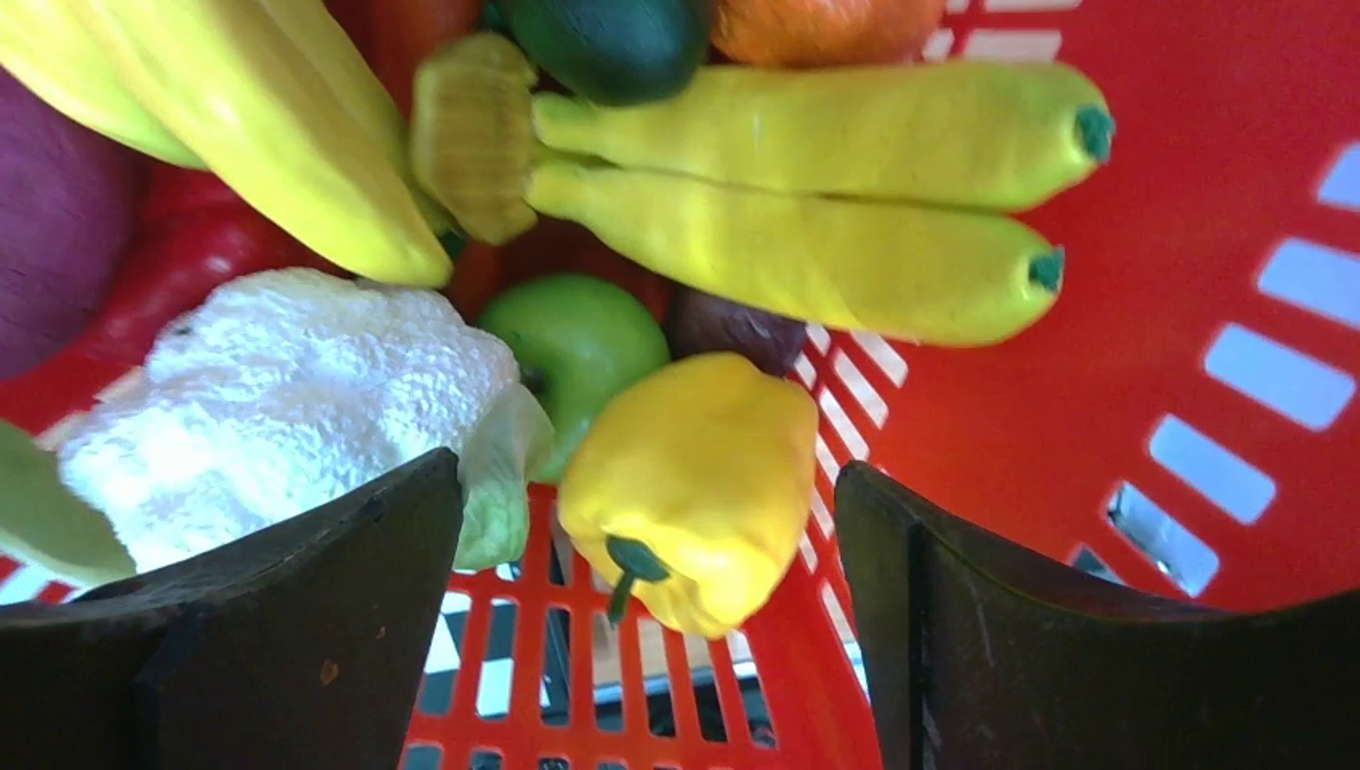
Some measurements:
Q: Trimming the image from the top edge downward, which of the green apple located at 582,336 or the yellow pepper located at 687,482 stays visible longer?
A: the yellow pepper
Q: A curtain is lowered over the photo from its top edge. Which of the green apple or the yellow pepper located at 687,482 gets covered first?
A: the green apple
